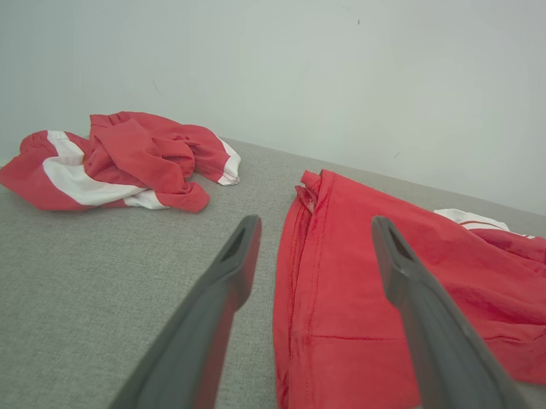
[INFO] viewer distance to the surface at column 512, row 84 (cm): 55.6
[INFO] measured distance the surface at column 52, row 70 to the surface at column 334, row 219 (cm): 75.8
[INFO] shallower of the surface at column 334, row 219 and the surface at column 398, row 62: surface at column 334, row 219
